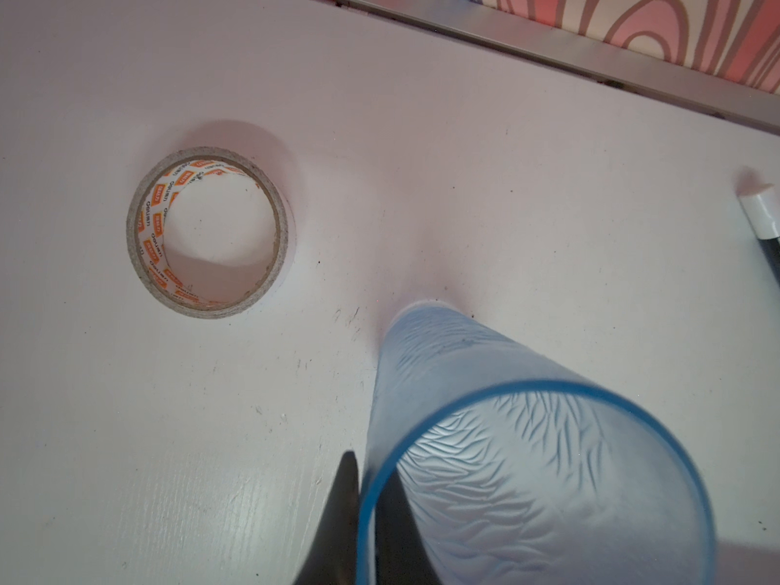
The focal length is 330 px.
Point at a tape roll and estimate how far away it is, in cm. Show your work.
Pixel: (192, 165)
Endpoints: (154, 166), (259, 298)
Span in pixels = sqrt((259 - 154)**2 + (298 - 166)**2) = 169 px
Actual span ~ 8.9 cm
Distance from the camera = focal length * actual span / span in pixels = 330 * 8.9 / 169 = 17.4 cm
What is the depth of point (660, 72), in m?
0.231
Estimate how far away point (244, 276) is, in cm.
20.9
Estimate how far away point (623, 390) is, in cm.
22.3
